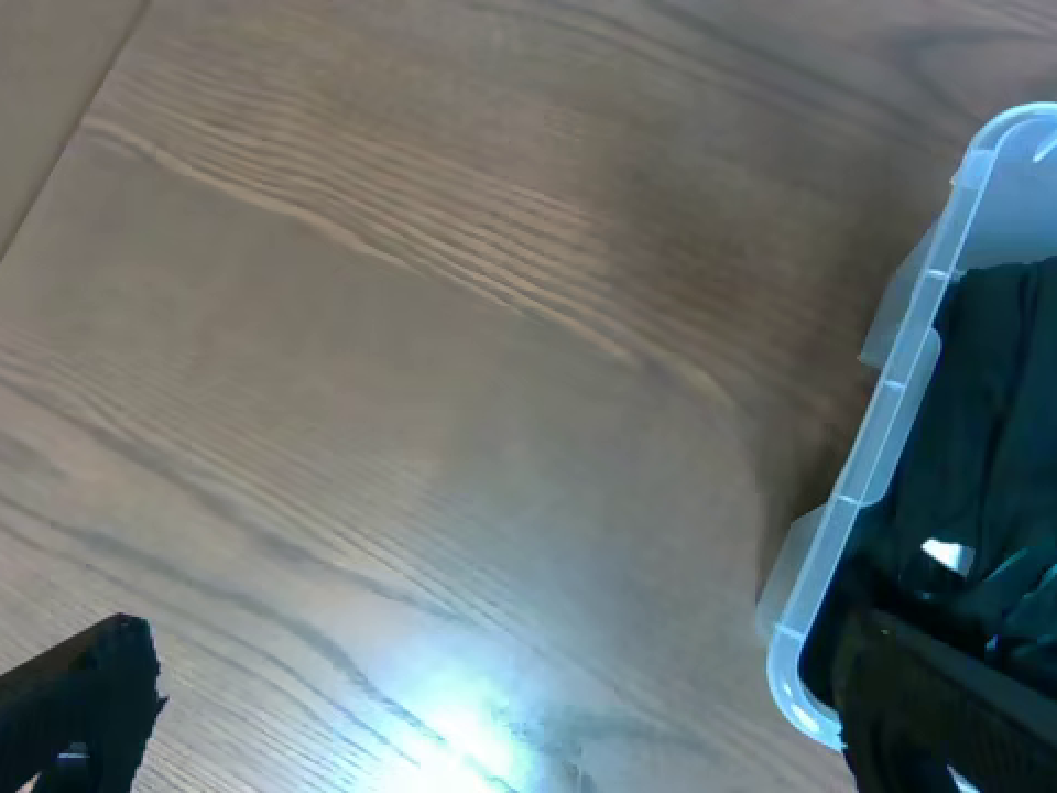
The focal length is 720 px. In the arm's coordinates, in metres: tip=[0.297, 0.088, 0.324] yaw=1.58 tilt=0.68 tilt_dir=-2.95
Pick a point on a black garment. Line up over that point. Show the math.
Black garment: pixel (1038, 463)
Spot straight below the gripper: (554, 572)
Offset right in the image ≈ 0.206 m
Offset up in the image ≈ 0.051 m
Image right, in the arm's axes = (cos(yaw), sin(yaw)) = (cos(1.58), sin(1.58)) = (-0.009, 1.000)
Image up, in the arm's axes = (-sin(yaw), cos(yaw)) = (-1.000, -0.009)
Move = offset right * image right + offset up * image up = 0.206 * (-0.009, 1.000) + 0.051 * (-1.000, -0.009) = (-0.053, 0.206) m
Goal = tip + move = (0.297, 0.088) + (-0.053, 0.206) = (0.244, 0.294) m
Length of the move = sqrt((-0.053)^2 + 0.206^2) = 0.213 m
Lined up already (within 0.02 m)? 0.213 >= 0.02, so no
